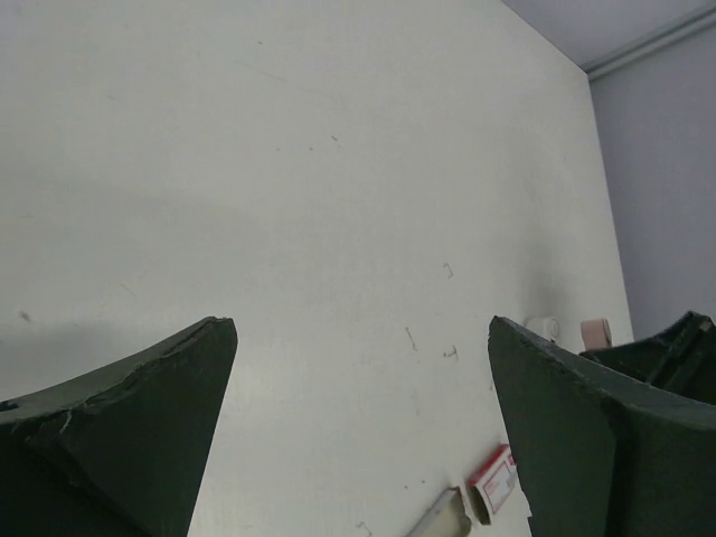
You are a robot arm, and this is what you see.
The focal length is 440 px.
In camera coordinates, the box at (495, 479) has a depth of 38.8 cm.
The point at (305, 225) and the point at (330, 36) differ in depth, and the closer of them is the point at (305, 225).
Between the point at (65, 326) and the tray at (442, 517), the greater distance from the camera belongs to the tray at (442, 517).
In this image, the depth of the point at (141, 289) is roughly 23.5 cm.
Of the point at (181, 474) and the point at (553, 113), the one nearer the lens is the point at (181, 474).
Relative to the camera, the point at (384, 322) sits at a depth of 34.9 cm.
